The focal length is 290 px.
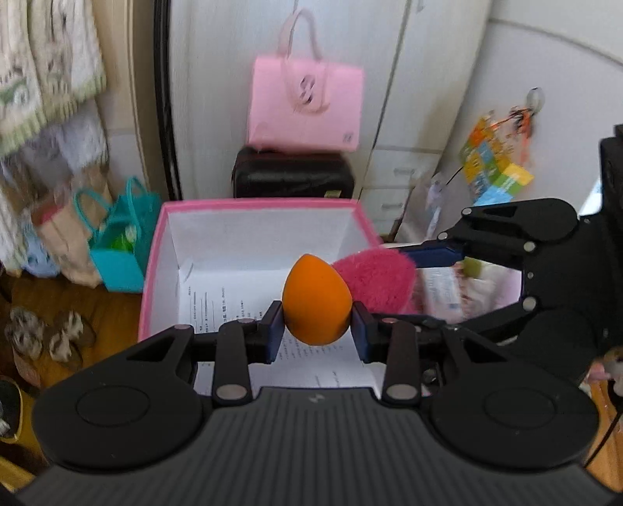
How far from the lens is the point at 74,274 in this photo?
75.5 centimetres

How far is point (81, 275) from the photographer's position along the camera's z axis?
0.771 metres

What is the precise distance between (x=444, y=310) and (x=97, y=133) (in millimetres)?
1122

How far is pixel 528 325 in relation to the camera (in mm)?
104

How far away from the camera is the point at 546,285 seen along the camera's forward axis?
11.1 cm

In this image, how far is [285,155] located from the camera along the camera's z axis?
83.6cm

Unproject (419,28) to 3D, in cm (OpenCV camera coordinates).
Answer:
(34.6, -69.9, 72.3)

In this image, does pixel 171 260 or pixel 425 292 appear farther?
pixel 425 292

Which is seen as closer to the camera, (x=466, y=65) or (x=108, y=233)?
(x=108, y=233)

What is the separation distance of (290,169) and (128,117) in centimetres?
63.7

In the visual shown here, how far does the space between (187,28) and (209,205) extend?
0.690 m

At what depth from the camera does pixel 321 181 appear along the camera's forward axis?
81.7 cm

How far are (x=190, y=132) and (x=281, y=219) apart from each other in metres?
0.716

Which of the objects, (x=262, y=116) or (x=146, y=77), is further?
(x=146, y=77)

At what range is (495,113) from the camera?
760 mm

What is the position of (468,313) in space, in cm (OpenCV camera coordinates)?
(20.1, 9.5, 33.4)

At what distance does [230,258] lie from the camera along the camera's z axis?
12.93 inches
